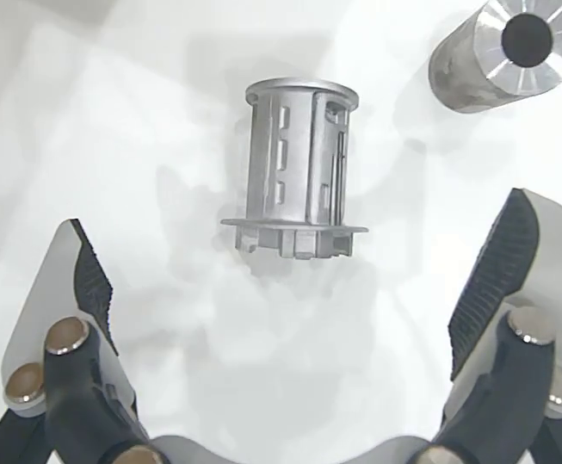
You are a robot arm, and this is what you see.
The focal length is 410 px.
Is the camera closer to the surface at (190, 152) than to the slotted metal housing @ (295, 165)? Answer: No
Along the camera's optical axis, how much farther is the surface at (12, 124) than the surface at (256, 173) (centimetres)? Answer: About 3.8 centimetres
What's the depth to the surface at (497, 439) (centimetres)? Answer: About 6.6 centimetres
